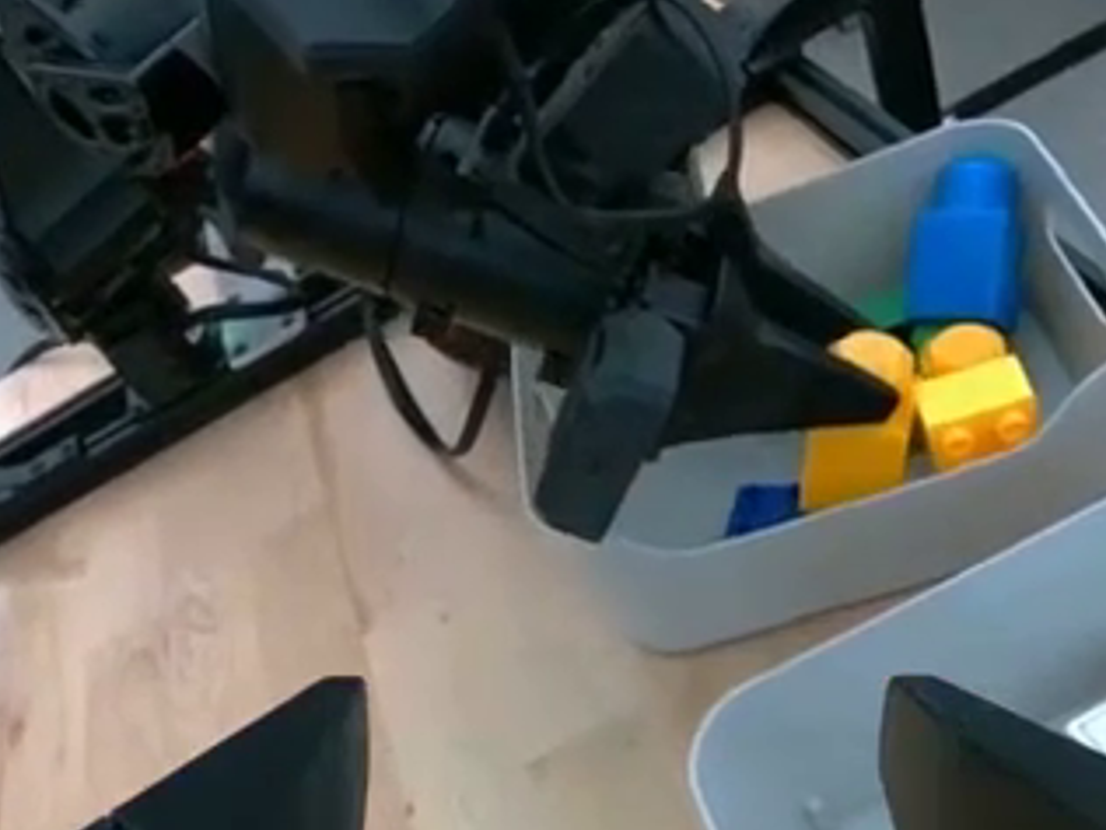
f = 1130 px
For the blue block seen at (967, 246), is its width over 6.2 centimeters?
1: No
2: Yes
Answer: 1
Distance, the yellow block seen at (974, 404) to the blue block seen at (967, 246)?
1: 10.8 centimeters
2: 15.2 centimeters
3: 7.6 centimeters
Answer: 3
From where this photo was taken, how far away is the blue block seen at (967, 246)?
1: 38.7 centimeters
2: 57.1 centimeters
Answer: 1
